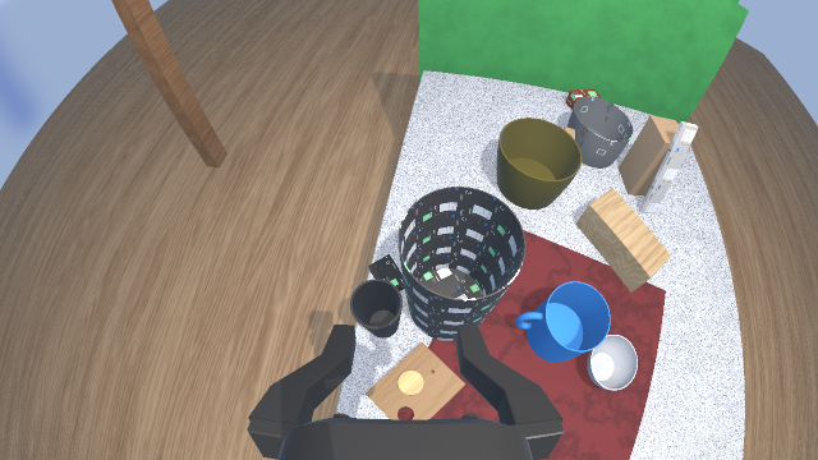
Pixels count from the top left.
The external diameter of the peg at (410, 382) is 34 millimetres.
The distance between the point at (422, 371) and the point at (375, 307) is 115 millimetres.
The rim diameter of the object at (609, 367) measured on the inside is 80 millimetres.
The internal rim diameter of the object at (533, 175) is 143 millimetres.
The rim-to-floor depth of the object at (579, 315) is 86 millimetres.
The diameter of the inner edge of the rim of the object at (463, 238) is 125 millimetres.
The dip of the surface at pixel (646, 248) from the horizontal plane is 0°.
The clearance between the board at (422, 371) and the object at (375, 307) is 37 millimetres.
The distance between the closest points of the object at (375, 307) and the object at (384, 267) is 15 millimetres.
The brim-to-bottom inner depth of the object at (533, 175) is 94 millimetres.
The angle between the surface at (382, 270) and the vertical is 89°.
